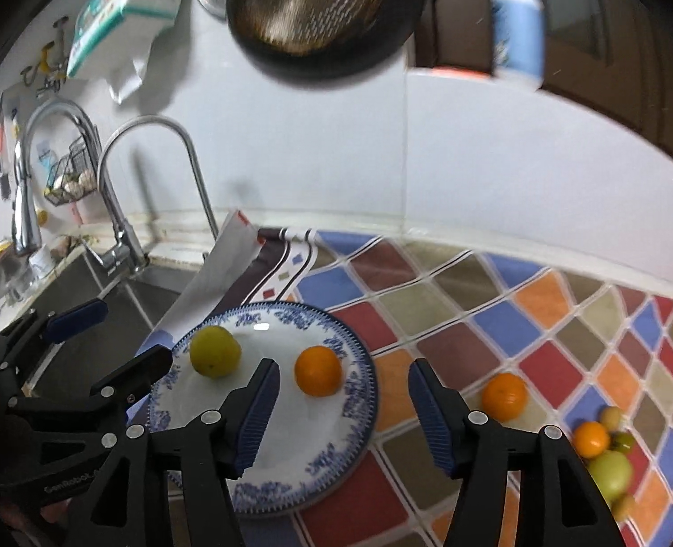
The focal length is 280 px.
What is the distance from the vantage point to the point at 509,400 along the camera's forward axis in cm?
16.4

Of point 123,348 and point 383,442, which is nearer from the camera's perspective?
point 383,442

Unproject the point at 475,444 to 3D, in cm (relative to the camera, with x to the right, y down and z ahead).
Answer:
(4.0, 4.9, 6.1)

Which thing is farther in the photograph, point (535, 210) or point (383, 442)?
point (535, 210)

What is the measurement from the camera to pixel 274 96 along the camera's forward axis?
28.5 centimetres

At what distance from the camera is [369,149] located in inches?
11.70

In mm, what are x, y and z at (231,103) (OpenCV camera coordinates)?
(-142, -233, 303)

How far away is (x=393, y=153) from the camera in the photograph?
29.1cm

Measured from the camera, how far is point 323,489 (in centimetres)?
14.4

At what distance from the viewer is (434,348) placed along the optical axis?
0.814 ft

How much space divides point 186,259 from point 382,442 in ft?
1.381

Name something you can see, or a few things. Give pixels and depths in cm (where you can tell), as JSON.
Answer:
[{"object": "blue-and-white plate", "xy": [362, 411], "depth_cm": 19.2}, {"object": "orange", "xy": [319, 371], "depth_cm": 20.5}, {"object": "folded white sheet", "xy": [215, 290], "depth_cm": 32.7}, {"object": "large pale green fruit", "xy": [611, 473]}]

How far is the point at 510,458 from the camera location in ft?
0.184

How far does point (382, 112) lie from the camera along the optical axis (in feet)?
0.868

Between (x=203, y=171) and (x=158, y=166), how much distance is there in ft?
0.407

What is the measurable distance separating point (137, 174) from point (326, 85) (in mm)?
438

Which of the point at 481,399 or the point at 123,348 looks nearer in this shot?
the point at 481,399

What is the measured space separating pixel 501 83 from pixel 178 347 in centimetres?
44.3
